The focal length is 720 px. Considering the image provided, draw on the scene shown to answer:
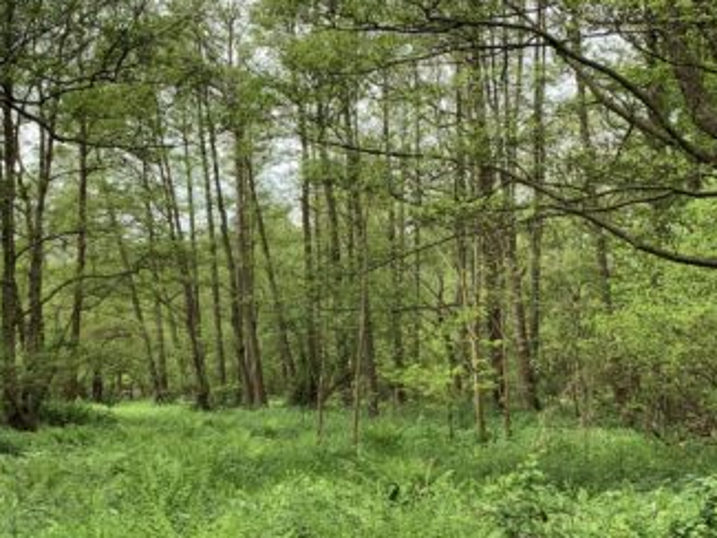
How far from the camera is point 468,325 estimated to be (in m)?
11.7

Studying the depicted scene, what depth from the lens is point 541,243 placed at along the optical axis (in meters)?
15.7

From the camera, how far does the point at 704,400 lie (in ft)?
39.1

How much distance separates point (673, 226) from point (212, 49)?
51.1ft

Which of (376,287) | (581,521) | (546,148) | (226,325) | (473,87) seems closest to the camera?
(581,521)

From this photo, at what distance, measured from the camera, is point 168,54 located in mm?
10538

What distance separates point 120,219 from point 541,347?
517 inches

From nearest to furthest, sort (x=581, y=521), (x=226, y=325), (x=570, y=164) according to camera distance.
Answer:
(x=581, y=521) → (x=570, y=164) → (x=226, y=325)

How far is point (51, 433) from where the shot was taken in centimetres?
1350

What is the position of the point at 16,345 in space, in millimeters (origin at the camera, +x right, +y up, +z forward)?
(-7644, -1672, 15194)

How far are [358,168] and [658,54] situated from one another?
4883 mm

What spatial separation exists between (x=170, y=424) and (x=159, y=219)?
8889mm

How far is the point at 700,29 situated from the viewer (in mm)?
6953

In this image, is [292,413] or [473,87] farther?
[292,413]

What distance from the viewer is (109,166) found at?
14812 millimetres

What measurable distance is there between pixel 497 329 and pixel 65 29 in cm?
867

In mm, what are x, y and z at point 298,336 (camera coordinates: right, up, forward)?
(-2144, -2383, 25444)

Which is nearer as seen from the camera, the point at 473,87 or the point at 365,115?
the point at 473,87

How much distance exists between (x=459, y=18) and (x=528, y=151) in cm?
217

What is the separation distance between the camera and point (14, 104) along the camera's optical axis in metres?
7.72

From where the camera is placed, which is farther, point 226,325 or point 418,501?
point 226,325

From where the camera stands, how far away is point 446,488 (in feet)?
21.7

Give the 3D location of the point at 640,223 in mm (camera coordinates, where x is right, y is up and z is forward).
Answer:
(3317, 503, 9476)
